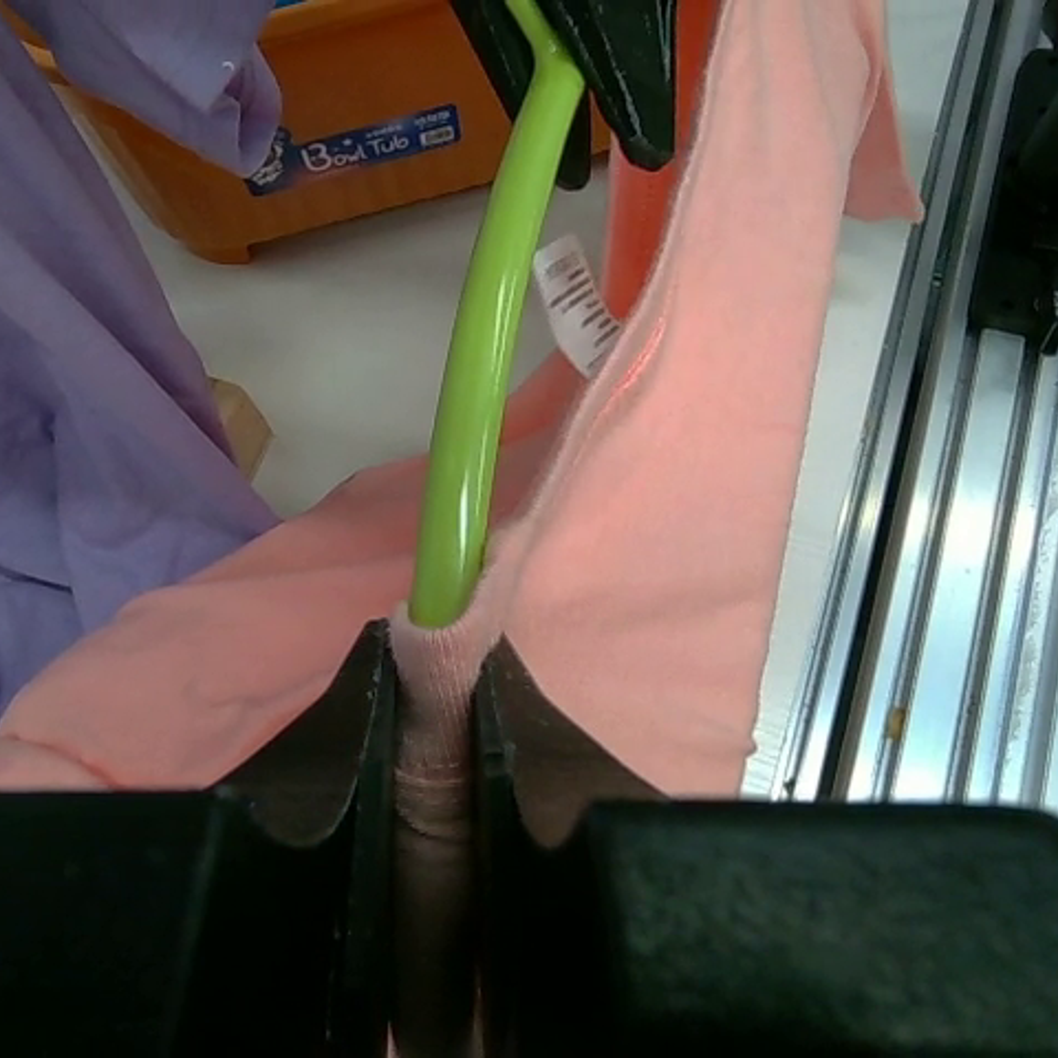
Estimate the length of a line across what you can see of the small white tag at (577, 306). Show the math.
Actual size ≈ 1.3 cm
Edge pixels: (549, 320), (601, 295)
Apparent size = √((601 - 549)² + (320 - 295)²) = 58 px
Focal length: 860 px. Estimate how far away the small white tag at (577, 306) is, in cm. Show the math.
Distance from the camera = focal length · actual size / apparent size = 860 · 1.3 / 58 = 19.3 cm
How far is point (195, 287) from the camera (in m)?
0.54
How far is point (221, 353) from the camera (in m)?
0.52
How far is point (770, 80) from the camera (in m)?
0.20
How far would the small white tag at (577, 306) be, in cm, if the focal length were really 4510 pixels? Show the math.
Distance from the camera = focal length · actual size / apparent size = 4510 · 1.3 / 58 = 101.1 cm
